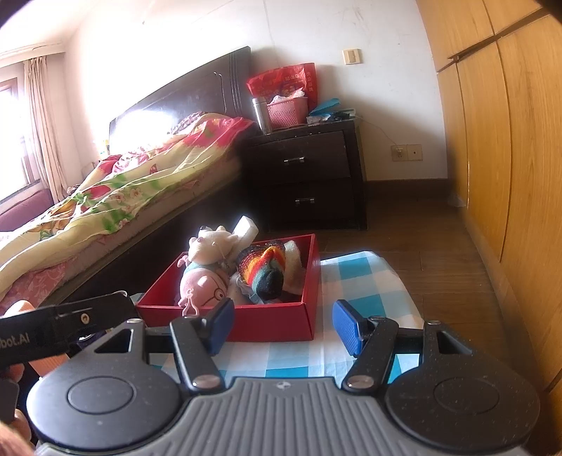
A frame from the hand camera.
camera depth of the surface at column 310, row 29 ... 40 in
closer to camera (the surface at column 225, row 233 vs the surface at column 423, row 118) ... the surface at column 225, row 233
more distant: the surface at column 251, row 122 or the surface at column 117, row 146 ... the surface at column 117, row 146
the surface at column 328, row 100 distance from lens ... 45 in
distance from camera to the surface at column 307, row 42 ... 42 in
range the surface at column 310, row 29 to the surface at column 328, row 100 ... 17 in
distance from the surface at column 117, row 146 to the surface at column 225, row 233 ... 81 in
